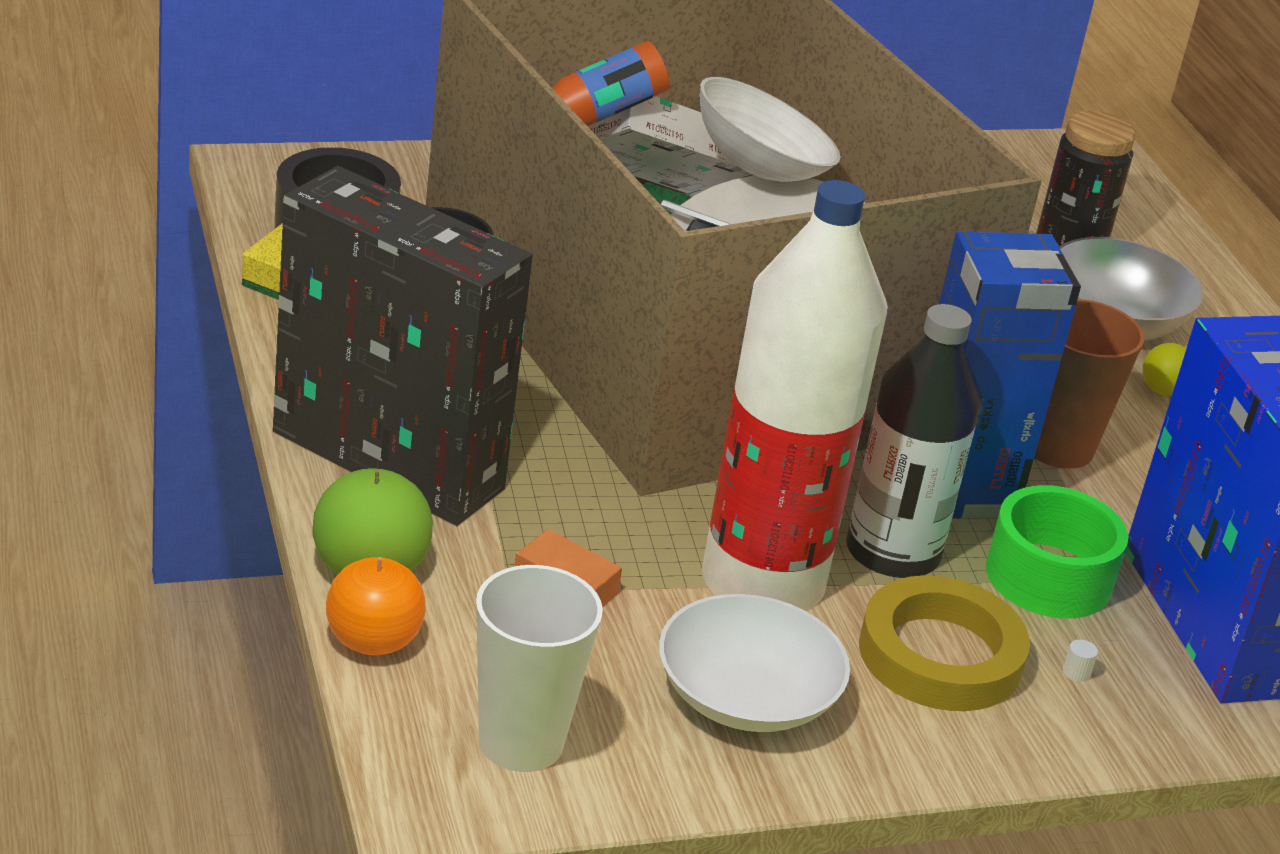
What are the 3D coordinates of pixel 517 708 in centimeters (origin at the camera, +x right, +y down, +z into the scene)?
(-7.4, 17.1, 144.7)

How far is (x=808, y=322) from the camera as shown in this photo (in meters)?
1.51

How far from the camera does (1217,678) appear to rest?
5.336 feet

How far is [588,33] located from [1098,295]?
19.25 inches

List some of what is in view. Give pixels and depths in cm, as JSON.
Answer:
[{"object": "bowl", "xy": [766, 127], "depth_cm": 191.4}, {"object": "cup", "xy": [1088, 383], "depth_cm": 177.5}]

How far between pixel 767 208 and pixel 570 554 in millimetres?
388

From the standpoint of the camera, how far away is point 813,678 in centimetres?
157.6

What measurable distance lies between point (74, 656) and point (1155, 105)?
81.47 inches

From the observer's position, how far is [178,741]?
91.61 inches

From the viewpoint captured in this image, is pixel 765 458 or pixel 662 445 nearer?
pixel 765 458

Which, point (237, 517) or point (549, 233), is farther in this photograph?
point (237, 517)

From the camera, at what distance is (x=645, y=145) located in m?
1.94

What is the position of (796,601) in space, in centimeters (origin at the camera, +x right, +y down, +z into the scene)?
(10.7, 12.0, 163.7)

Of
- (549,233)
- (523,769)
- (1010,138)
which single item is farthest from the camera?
(1010,138)

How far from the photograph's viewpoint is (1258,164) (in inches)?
139.17

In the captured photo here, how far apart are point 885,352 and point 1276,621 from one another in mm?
352

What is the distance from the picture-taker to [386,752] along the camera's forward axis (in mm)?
1483

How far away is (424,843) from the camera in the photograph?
4.673 ft
